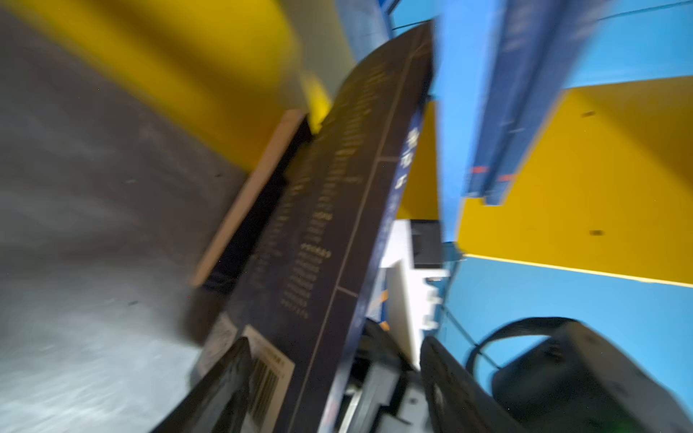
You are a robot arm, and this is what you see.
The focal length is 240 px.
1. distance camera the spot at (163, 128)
Looks like 12.5 cm.
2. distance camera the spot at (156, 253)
Looks like 12.7 cm.
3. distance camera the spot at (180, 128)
Looks like 13.2 cm.
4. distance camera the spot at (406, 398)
Looks like 11.7 cm.
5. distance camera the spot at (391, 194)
Looks like 8.9 cm.
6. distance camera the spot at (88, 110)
Looks like 9.9 cm.
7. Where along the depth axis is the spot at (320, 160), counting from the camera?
Looks like 13.3 cm.
